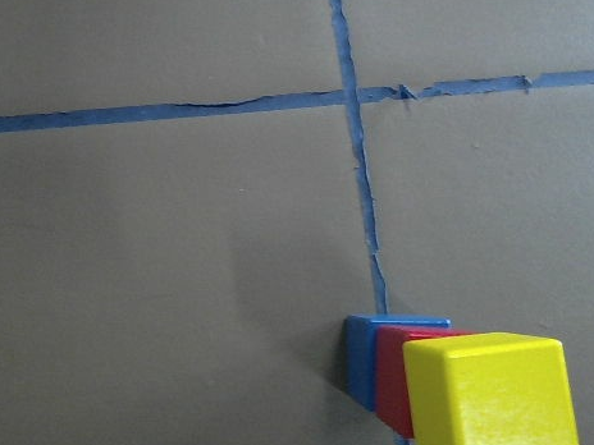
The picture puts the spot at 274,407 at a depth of 14 inches.
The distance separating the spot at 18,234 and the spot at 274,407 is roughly 7 inches.
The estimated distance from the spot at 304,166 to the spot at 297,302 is 3 inches.
